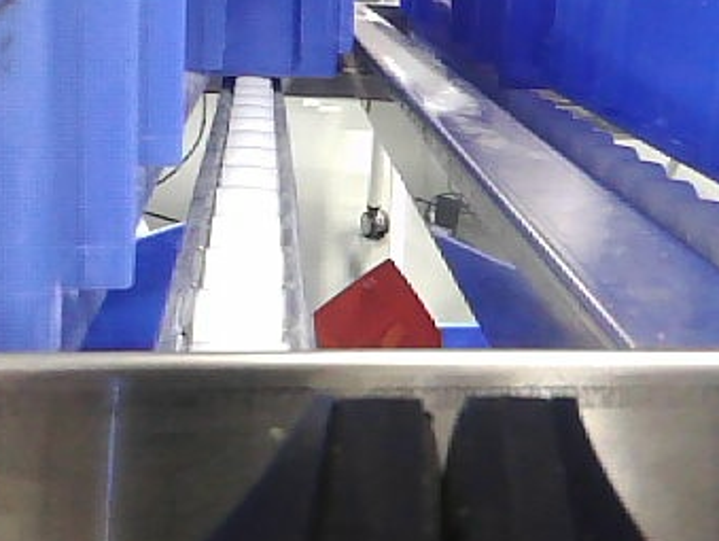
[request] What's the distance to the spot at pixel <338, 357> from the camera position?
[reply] 19.7 centimetres.
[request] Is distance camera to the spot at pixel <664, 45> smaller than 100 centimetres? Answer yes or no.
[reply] Yes.
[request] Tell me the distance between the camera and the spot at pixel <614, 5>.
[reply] 51.6 centimetres.
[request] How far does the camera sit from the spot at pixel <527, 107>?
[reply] 59.9 centimetres.
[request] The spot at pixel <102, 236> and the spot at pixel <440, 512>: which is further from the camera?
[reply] The spot at pixel <102, 236>.
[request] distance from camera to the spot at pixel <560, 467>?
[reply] 9.2 centimetres.
